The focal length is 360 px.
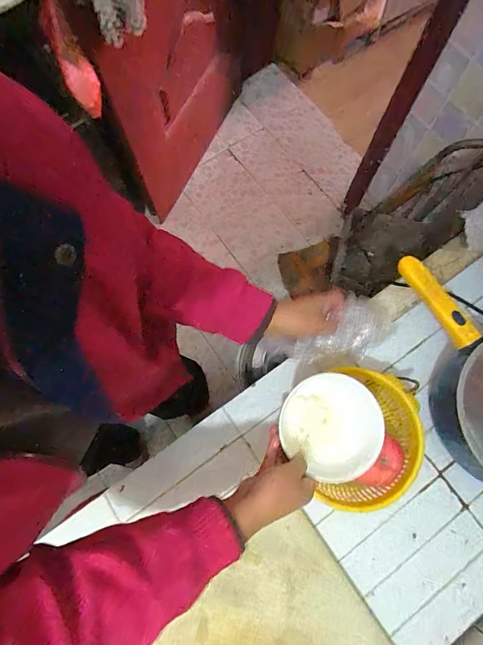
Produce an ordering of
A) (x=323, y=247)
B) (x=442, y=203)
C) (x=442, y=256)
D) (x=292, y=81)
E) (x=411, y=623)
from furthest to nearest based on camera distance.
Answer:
(x=292, y=81) > (x=323, y=247) > (x=442, y=203) > (x=442, y=256) > (x=411, y=623)

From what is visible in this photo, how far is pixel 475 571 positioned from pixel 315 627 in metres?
0.265

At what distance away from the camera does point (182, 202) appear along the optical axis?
1561 mm

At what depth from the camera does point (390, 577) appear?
0.570 m

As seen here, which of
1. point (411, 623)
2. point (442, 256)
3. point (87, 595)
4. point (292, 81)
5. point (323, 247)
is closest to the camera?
point (87, 595)

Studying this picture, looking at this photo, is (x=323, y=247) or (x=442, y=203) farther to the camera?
(x=323, y=247)

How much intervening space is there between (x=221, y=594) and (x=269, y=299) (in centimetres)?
44.6

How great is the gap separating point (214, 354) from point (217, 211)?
662 millimetres

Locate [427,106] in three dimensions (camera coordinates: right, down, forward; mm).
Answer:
(514, -599, 1007)

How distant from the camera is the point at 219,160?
5.292ft

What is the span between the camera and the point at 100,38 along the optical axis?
797 mm

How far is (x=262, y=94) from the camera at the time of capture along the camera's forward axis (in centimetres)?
176.2

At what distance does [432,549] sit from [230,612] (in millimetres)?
330

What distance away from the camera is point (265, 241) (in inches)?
62.63

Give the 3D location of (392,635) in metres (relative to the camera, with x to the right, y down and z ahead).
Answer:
(0.223, 0.462, 0.541)

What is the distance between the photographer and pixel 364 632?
1.765 ft

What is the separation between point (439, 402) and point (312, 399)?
0.784ft

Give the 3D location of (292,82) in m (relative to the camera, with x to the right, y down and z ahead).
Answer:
(0.235, -1.104, 1.671)

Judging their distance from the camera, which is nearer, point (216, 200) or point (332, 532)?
point (332, 532)

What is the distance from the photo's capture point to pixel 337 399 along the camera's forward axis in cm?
50.8

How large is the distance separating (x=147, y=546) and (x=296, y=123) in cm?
177.4

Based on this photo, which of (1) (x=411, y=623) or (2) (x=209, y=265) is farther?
(1) (x=411, y=623)

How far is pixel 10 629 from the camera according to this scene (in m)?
0.275
